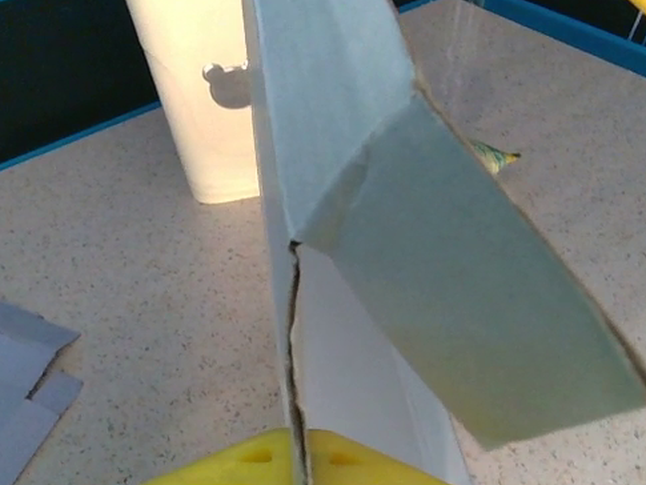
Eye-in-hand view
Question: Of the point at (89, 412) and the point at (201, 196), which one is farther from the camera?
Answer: the point at (201, 196)

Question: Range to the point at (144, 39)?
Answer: roughly 36.9cm

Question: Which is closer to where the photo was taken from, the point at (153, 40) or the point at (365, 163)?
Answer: the point at (365, 163)

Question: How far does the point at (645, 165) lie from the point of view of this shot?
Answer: roughly 49.8cm

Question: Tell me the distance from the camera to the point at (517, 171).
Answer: roughly 50.0cm

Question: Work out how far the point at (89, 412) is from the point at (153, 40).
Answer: roughly 26.3cm

